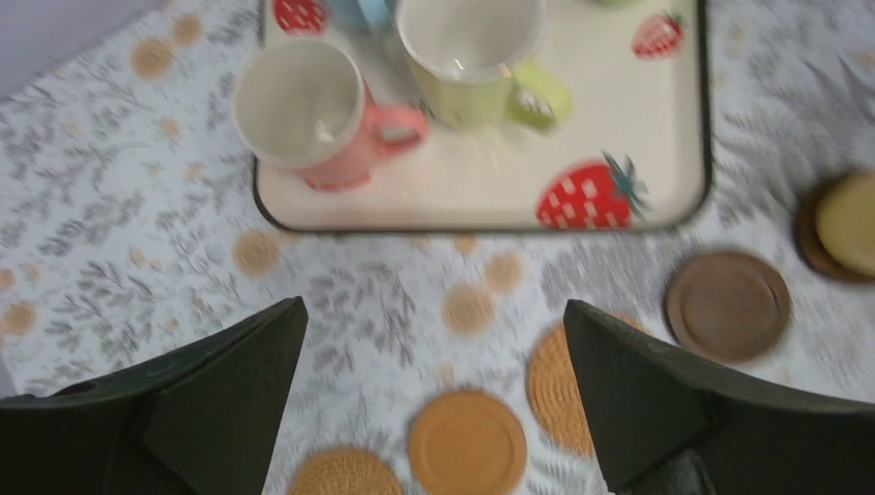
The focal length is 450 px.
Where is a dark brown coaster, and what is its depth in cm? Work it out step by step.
Location: (727, 294)
Edge pixels: (666, 307), (789, 307)
Span in the image = 789 − 666 = 123 px
True span ≈ 8.9 cm
Distance from the camera = focal length × true span ÷ span in the image = 450 × 8.9 ÷ 123 = 32.6 cm
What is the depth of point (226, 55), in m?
0.384
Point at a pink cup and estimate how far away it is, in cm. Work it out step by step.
Location: (311, 121)
Edge pixels: (281, 168), (359, 71)
Span in the image = √((359 − 281)² + (168 − 71)²) = 124 px
True span ≈ 7.4 cm
Distance from the camera = focal length × true span ÷ span in the image = 450 × 7.4 ÷ 124 = 26.9 cm
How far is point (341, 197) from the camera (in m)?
0.361
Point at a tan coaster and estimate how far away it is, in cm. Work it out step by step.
Location: (345, 471)
Edge pixels: (297, 471), (391, 471)
Span in the image = 391 − 297 = 94 px
True span ≈ 7.6 cm
Distance from the camera = focal length × true span ÷ span in the image = 450 × 7.6 ÷ 94 = 36.4 cm
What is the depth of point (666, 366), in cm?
8.7
